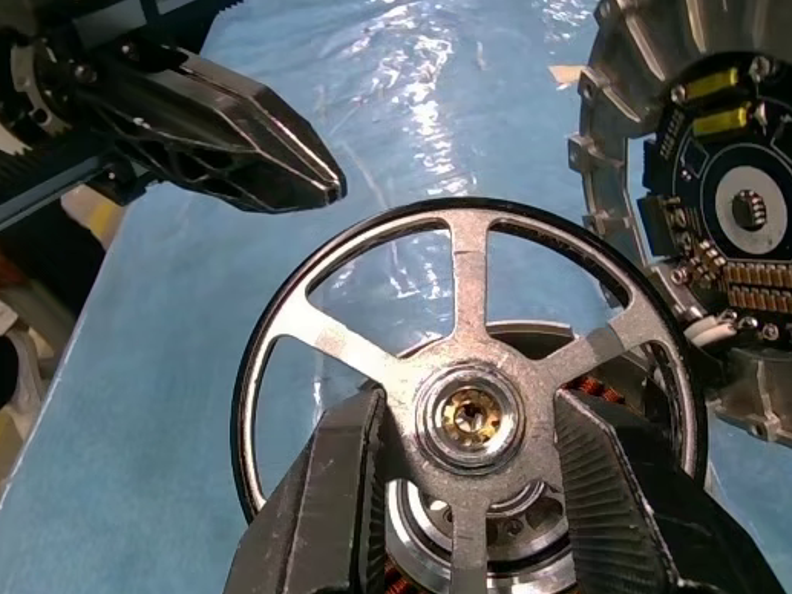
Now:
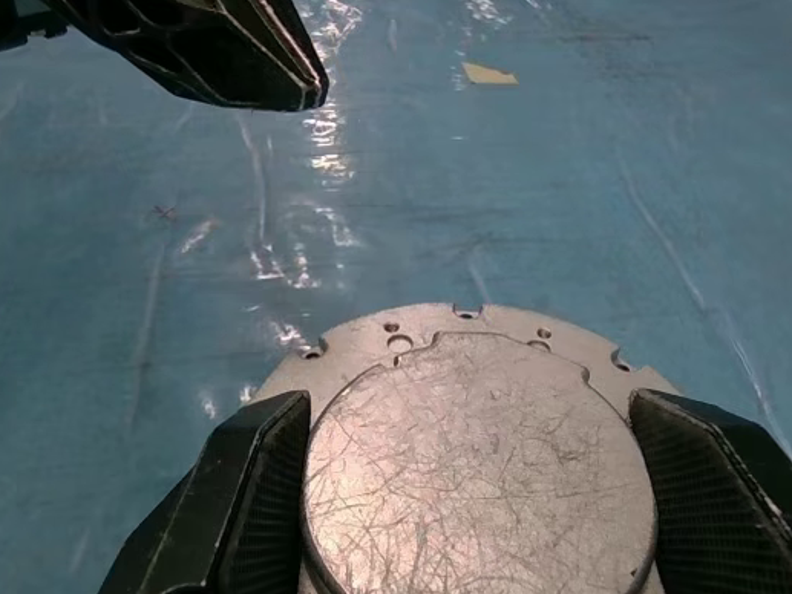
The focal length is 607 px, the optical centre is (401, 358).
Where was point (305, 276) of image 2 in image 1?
[436, 289]
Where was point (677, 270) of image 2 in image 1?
hidden
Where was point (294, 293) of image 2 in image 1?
[430, 304]
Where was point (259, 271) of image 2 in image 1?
[399, 292]
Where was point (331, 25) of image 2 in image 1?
[425, 62]
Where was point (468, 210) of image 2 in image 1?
[567, 205]
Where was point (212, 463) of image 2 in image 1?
on the gripper
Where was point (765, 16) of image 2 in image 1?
out of view
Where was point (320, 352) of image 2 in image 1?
moved
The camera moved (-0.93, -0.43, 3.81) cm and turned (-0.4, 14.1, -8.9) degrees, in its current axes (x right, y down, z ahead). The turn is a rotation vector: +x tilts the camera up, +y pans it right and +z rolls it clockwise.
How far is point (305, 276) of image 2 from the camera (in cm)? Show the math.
Match in image 1: (436, 289)
Lens distortion: small
Corrected for the turn = (436, 289) rotated by (0.4, -14.1, 8.9) degrees = (297, 278)
Disparity in x = 297 - 305 = -8 px, too small to triangulate
Estimated depth ≈ 19.4 cm
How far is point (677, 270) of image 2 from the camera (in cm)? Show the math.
Match in image 1: hidden, so can't triangulate
Estimated depth ≈ 20.6 cm
